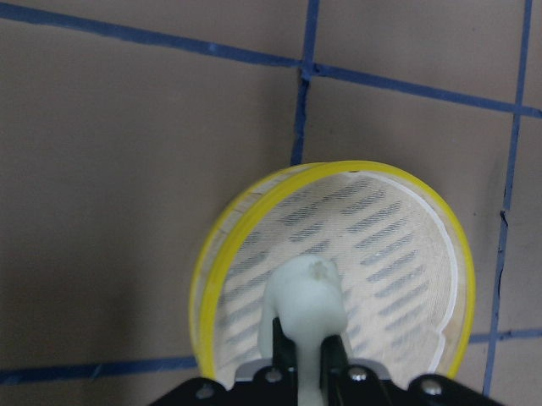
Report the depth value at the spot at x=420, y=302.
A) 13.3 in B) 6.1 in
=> A) 13.3 in
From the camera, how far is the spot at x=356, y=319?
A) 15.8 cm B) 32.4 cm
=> B) 32.4 cm
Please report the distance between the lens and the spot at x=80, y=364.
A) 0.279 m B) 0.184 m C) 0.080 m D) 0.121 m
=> A) 0.279 m
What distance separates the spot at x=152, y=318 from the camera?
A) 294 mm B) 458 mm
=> A) 294 mm
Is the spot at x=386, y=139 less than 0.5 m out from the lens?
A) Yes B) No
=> A) Yes
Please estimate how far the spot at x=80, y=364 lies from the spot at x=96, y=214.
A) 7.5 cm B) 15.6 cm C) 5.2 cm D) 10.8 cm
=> D) 10.8 cm
